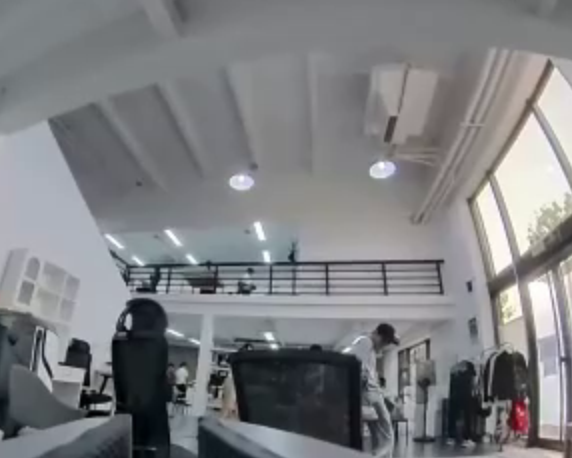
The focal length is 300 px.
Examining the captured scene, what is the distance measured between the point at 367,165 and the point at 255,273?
3265mm

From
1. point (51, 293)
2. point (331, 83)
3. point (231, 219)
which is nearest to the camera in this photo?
point (51, 293)

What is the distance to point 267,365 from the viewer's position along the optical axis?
3.157 ft

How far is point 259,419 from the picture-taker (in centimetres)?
97.3

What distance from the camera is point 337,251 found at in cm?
646.3

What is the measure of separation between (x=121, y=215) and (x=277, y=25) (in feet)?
20.761

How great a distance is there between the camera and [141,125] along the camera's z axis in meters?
5.158

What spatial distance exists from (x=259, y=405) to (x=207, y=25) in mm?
1692

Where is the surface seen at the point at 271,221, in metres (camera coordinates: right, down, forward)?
(-0.306, -0.171, 6.571)

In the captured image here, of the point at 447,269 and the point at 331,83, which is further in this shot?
the point at 447,269

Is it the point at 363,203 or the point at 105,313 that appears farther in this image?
the point at 363,203

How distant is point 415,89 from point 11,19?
5.013 metres

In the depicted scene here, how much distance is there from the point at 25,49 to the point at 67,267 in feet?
8.296

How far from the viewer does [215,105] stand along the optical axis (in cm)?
520.1

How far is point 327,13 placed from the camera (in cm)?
135.2

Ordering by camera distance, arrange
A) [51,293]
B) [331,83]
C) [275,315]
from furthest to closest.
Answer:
[275,315]
[331,83]
[51,293]

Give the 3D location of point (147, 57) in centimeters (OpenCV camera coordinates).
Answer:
(-63.2, -90.4, 134.9)

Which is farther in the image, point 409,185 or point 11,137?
point 409,185

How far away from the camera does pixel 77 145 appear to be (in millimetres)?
5137

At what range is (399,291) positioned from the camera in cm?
616.7

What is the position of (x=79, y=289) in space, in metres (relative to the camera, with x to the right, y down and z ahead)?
(-2.494, 0.707, 3.055)

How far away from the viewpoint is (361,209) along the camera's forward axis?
264.89 inches

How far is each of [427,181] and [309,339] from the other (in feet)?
13.683
